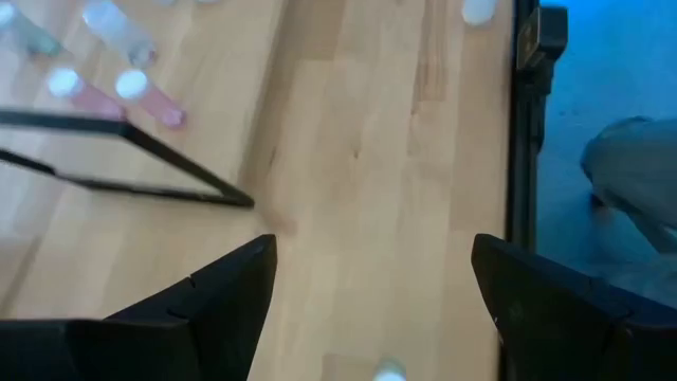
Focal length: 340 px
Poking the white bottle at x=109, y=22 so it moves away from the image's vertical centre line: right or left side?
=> Right.
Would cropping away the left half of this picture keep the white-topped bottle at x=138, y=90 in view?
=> No.
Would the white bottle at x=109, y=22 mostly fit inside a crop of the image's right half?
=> No.
